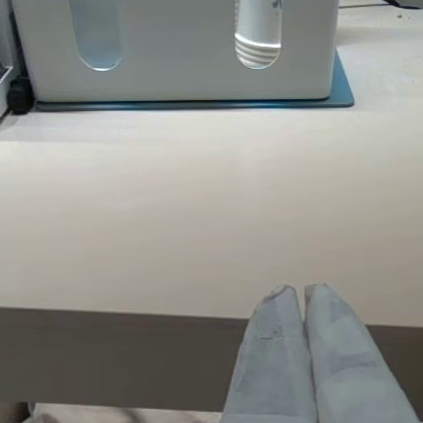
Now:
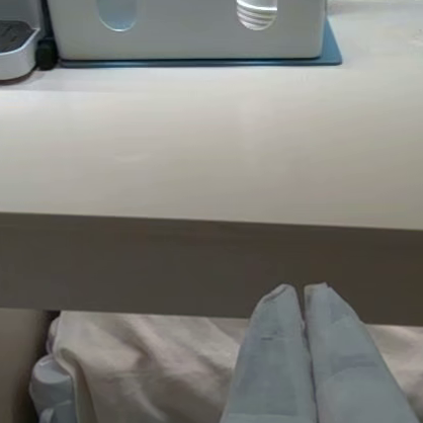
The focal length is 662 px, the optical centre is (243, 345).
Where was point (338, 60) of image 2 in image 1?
[349, 101]
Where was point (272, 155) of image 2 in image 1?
[276, 225]
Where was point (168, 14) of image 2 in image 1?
[157, 52]
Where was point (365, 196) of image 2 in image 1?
[386, 281]
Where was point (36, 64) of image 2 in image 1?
[9, 108]
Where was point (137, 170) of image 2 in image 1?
[118, 245]
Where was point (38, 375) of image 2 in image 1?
out of view
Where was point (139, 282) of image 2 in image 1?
[120, 377]
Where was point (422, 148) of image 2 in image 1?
out of view
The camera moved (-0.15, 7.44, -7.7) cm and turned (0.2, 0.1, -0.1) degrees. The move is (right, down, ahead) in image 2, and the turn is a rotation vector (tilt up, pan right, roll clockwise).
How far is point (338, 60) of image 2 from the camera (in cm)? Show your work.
In image 1: (349, 101)
Lens distortion: small
Without the rotation = (349, 101) rotated by (-0.2, -0.1, 0.1) degrees = (348, 104)
Parallax in y = 104 - 60 = 44 px
Pixels from centre = 104 - 345 = -241 px
Depth = (focal length * move down - pixels from centre * move ahead) / parallax = (662 * 7.44 - (-241) * (-7.7)) / 44 = (4925.28 - 1855.7) / 44 = 3069.58 / 44 = 69.8 cm
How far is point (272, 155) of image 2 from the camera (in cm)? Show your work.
In image 1: (276, 225)
Lens distortion: small
Without the rotation = (276, 225) rotated by (-0.2, -0.1, 0.1) degrees = (275, 227)
Parallax in y = 227 - 155 = 72 px
Pixels from centre = 227 - 345 = -118 px
Depth = (focal length * move down - pixels from centre * move ahead) / parallax = (662 * 7.44 - (-118) * (-7.7)) / 72 = (4925.28 - 908.6) / 72 = 4016.68 / 72 = 55.8 cm
